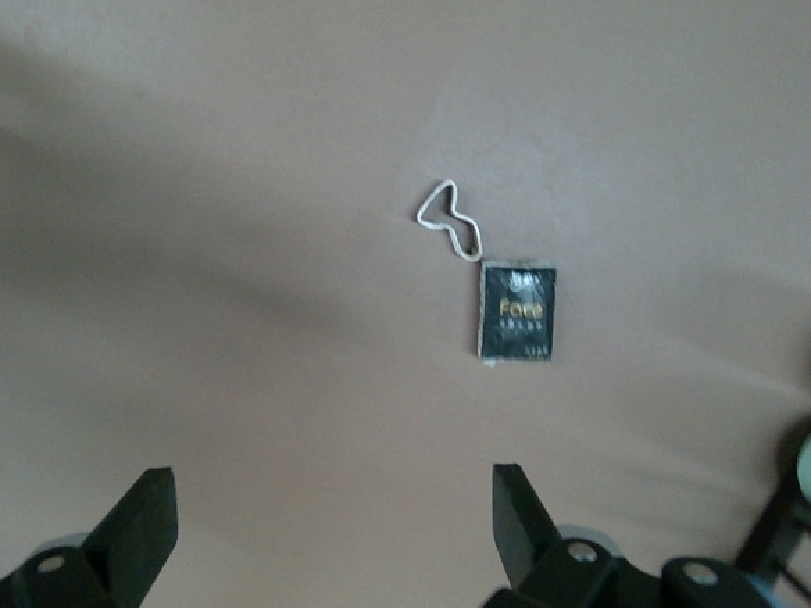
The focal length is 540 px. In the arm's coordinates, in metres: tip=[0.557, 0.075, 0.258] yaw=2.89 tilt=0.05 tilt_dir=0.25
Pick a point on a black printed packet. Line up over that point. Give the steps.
Black printed packet: at (515, 290)
Where the gripper would land: (368, 308)
Gap right in the image: about 0.109 m
Gap up in the image: about 0.018 m
Image right, in the arm's axes = (cos(yaw), sin(yaw)) = (cos(2.89), sin(2.89)) = (-0.969, 0.249)
Image up, in the arm's axes = (-sin(yaw), cos(yaw)) = (-0.249, -0.969)
Move = gap right * image right + gap up * image up = 0.109 * (-0.969, 0.249) + 0.018 * (-0.249, -0.969) = (-0.110, 0.010) m
Target = tip + move = (0.557, 0.075) + (-0.110, 0.010) = (0.447, 0.085) m
Length of the move = sqrt((-0.110)^2 + 0.010^2) = 0.110 m
Already lined up (within 0.02 m)? 0.110 >= 0.02, so no
